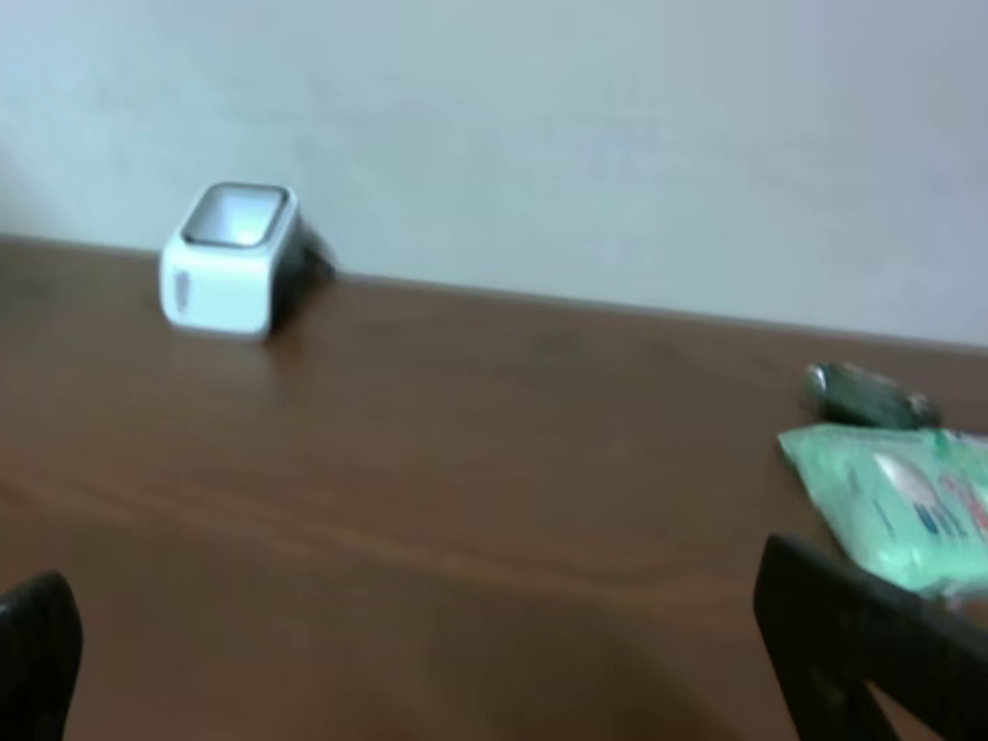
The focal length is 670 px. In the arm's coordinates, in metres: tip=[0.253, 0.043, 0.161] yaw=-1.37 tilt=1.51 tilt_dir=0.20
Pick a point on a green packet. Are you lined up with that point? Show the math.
Green packet: at (892, 482)
Spot straight below the gripper: below the image
Offset right in the image ~ 0.262 m
Offset up in the image ~ 0.211 m
Image right, in the arm's axes = (cos(yaw), sin(yaw)) = (cos(-1.37), sin(-1.37)) = (0.199, -0.980)
Image up, in the arm's axes = (-sin(yaw), cos(yaw)) = (0.980, 0.199)
Move = offset right * image right + offset up * image up = 0.262 * (0.199, -0.980) + 0.211 * (0.980, 0.199) = (0.259, -0.215) m
New position = tip + move = (0.253, 0.043) + (0.259, -0.215) = (0.512, -0.172) m
Distance to move = sqrt(0.259**2 + (-0.215)**2) = 0.337 m
Lined up (within 0.02 m)? 0.337 >= 0.02, so no
